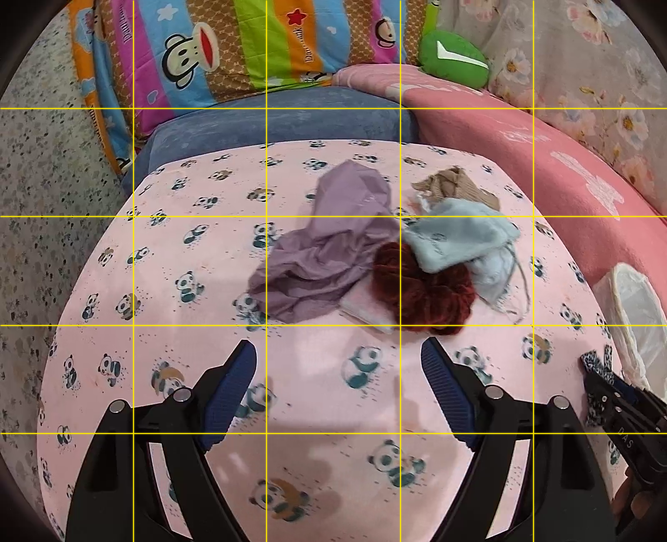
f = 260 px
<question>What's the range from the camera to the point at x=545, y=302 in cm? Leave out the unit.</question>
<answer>19.7</answer>
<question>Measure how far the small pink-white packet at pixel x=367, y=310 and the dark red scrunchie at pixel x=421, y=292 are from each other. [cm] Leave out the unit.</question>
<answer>3.9</answer>
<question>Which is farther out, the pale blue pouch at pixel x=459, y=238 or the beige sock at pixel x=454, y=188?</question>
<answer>beige sock</answer>
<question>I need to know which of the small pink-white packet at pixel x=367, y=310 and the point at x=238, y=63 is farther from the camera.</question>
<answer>point at x=238, y=63</answer>
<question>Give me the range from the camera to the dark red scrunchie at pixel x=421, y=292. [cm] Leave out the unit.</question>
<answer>16.2</answer>
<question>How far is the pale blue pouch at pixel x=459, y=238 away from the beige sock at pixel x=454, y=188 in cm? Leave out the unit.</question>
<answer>8.4</answer>
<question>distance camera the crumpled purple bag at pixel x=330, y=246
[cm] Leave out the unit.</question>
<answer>17.7</answer>
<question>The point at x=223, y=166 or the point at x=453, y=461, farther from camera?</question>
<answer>point at x=223, y=166</answer>
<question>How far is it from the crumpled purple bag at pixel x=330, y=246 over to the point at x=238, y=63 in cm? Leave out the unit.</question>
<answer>80.9</answer>
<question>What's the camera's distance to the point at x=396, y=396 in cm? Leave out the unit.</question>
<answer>15.3</answer>
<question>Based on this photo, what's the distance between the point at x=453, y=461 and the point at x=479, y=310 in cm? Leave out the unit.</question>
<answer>12.4</answer>
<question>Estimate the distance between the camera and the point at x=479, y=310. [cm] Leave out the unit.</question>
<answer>19.3</answer>
